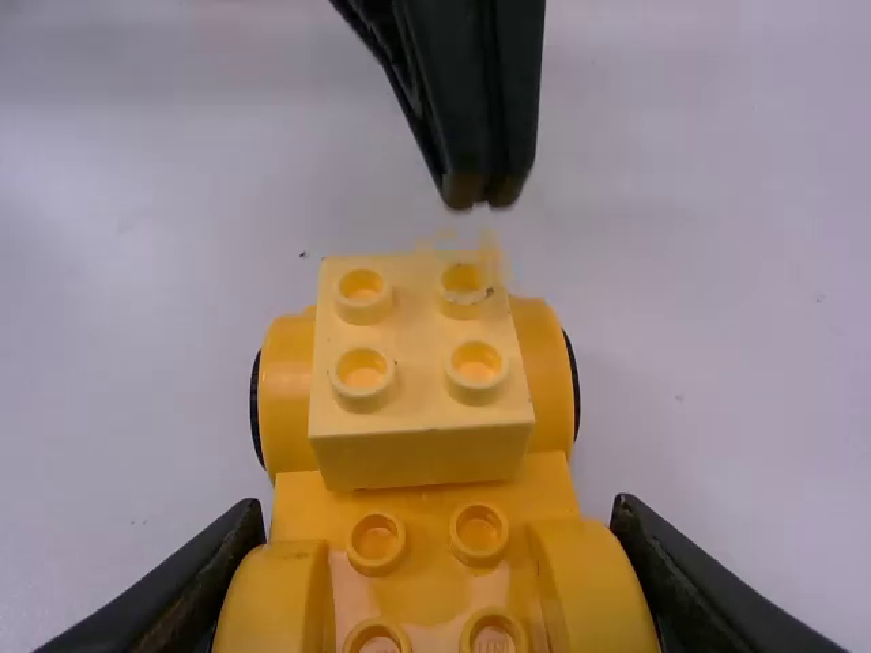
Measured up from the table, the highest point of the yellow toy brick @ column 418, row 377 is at 4.5 cm.
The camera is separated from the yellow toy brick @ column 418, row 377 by 7.9 cm.
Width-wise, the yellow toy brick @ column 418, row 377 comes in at 3.2 cm.
